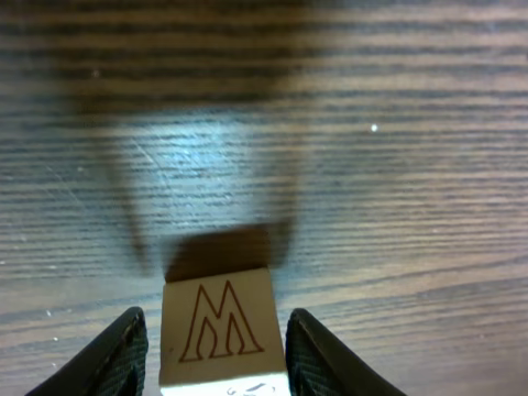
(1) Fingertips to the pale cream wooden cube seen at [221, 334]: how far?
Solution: 5 millimetres
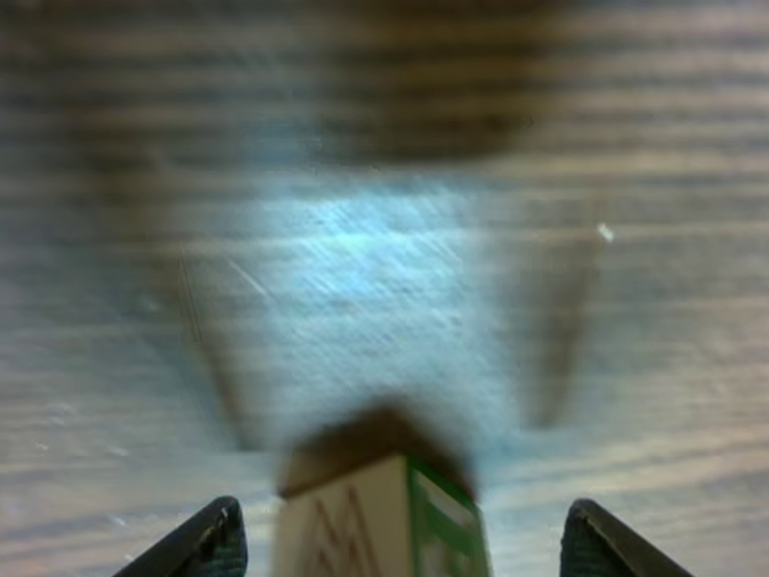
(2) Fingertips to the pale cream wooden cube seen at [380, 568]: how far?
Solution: 7 millimetres
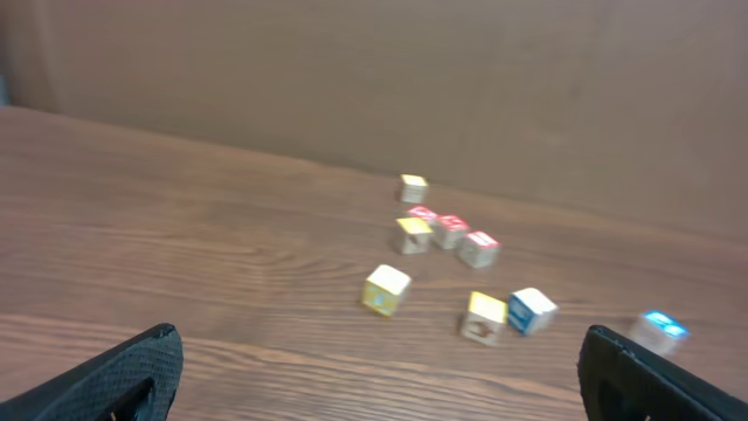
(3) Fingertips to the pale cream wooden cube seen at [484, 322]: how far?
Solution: 260 millimetres
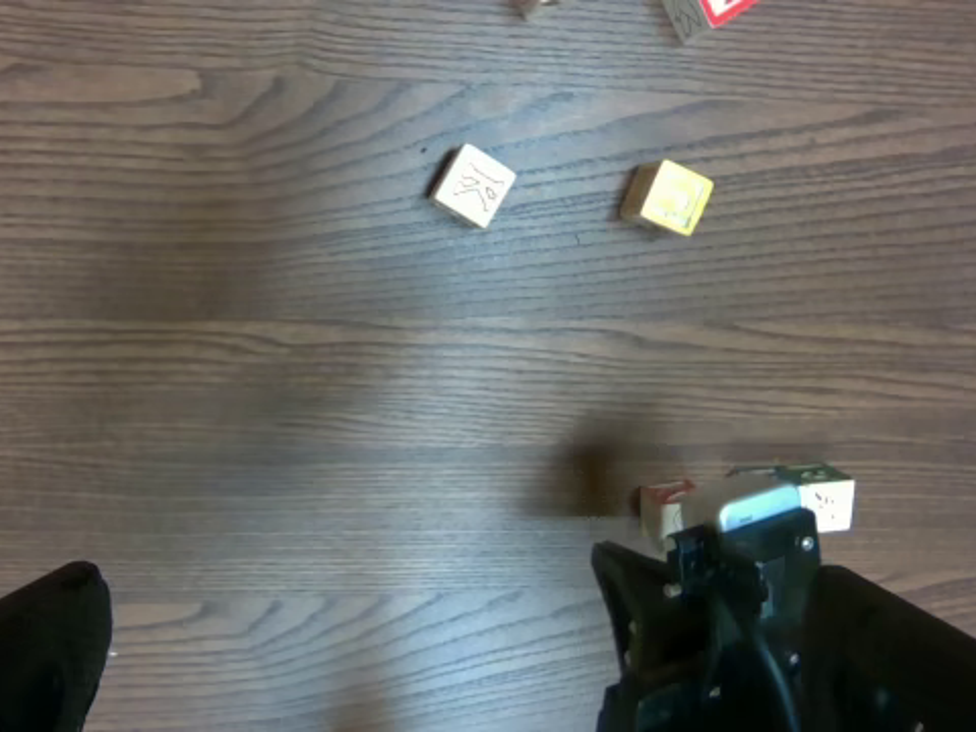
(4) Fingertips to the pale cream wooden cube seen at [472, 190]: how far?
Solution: 250 millimetres
